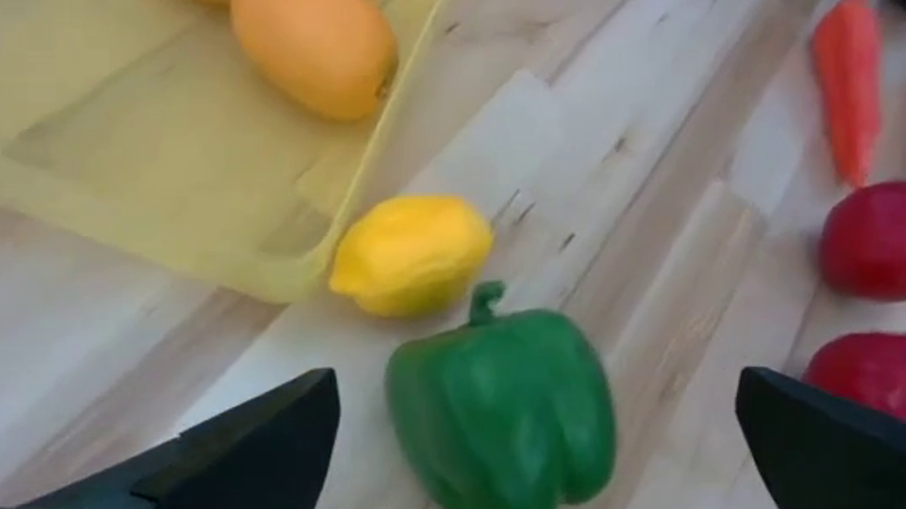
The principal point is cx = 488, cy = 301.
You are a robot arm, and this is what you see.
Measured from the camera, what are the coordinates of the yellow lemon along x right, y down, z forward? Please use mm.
-30, -18, 212

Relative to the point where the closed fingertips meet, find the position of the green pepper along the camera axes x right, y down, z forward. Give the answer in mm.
-6, 16, 64

